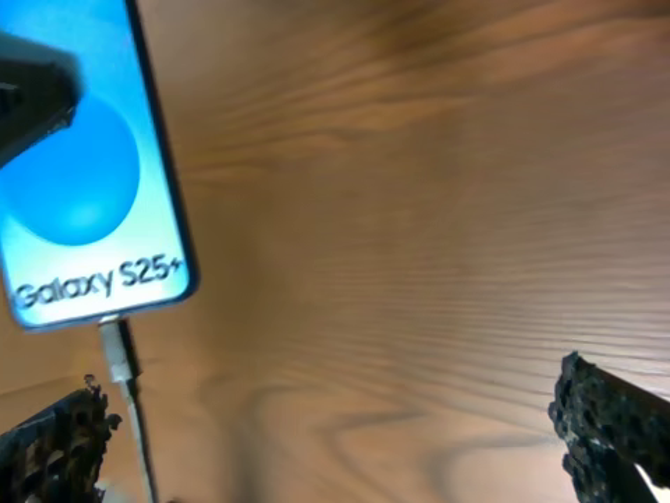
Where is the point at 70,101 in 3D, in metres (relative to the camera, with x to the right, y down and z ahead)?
(-0.087, -0.049, 0.143)

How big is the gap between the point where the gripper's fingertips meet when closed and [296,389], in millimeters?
298

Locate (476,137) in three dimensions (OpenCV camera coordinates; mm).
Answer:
(75, -61, 244)

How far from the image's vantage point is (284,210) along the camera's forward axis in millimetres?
362

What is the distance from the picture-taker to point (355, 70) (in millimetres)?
295

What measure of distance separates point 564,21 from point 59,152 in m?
0.218

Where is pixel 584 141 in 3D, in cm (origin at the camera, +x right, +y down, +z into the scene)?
(11.2, -5.0, 21.0)

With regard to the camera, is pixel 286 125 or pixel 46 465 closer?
pixel 46 465

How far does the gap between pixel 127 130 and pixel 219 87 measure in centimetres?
28.6

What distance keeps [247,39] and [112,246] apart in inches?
11.09

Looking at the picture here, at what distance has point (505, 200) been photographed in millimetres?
238

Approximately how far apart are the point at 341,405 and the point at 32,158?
0.879 feet

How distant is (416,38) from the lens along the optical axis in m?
0.262

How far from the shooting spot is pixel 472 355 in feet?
0.859

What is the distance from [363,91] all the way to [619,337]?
0.648 feet

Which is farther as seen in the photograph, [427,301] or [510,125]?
[427,301]

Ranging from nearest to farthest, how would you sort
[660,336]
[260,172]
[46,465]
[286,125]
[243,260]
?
[46,465] → [660,336] → [286,125] → [260,172] → [243,260]

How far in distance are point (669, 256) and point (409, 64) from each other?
164 mm

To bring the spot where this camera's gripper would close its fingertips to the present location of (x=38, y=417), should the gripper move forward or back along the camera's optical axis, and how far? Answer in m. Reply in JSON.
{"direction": "back", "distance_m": 0.017}

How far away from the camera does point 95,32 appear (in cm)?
14.1

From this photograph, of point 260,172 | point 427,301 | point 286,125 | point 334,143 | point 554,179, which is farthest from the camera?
point 260,172

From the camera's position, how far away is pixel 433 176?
265 millimetres

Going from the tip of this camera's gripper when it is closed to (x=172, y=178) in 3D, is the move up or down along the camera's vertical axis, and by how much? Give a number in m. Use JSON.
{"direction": "up", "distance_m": 0.059}

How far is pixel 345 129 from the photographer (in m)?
0.308

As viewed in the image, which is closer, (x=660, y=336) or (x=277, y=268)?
(x=660, y=336)

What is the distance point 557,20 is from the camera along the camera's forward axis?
21.1 cm

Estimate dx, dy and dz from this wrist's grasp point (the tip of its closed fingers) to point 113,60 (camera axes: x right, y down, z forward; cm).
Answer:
(-6.6, -9.6, 4.7)
